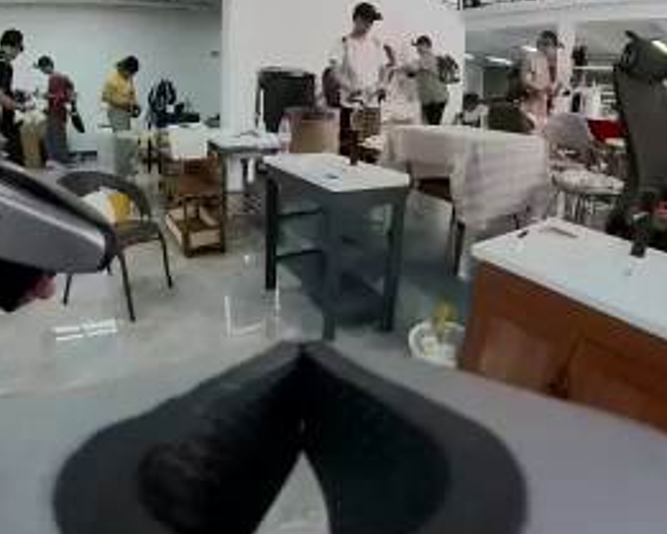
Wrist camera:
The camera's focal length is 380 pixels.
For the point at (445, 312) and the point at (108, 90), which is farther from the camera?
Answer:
point at (108, 90)
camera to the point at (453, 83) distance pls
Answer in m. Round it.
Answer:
4.6
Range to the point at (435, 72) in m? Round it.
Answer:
4.4
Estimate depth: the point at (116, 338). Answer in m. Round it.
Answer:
1.7
